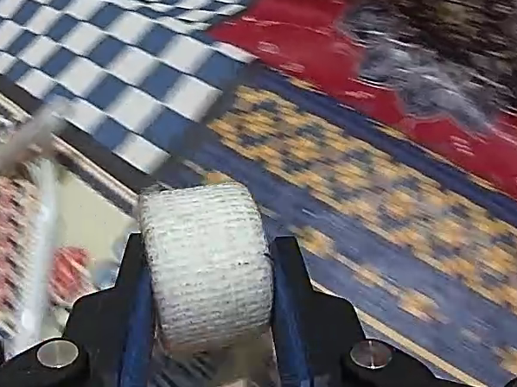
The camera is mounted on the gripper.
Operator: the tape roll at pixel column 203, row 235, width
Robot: 0.9 in.
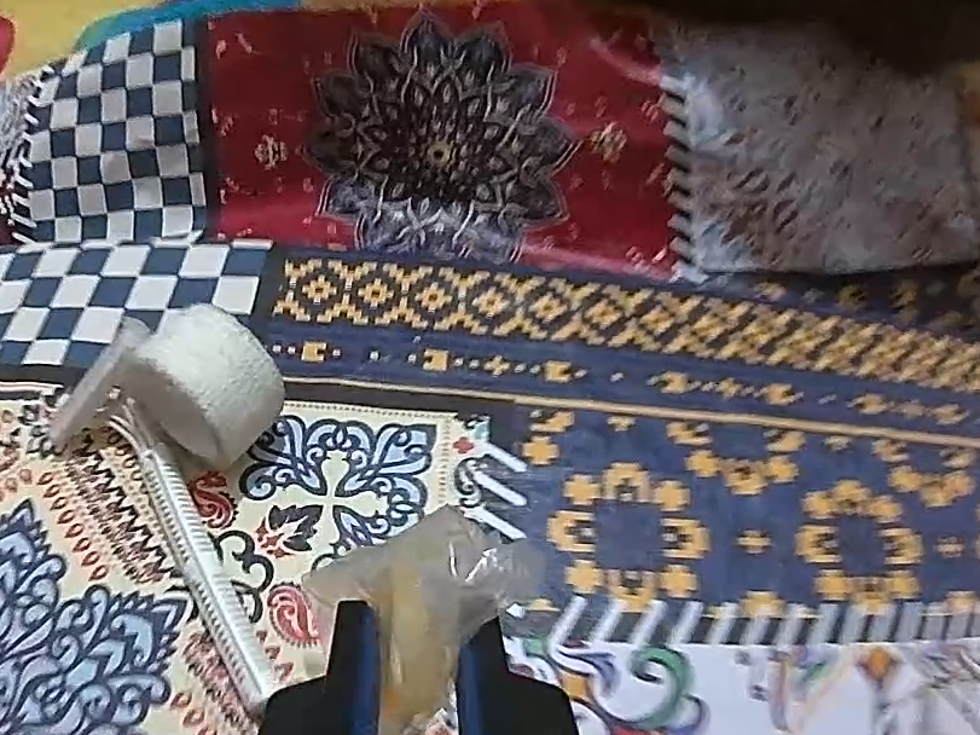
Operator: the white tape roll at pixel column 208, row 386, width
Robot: 1.4 in.
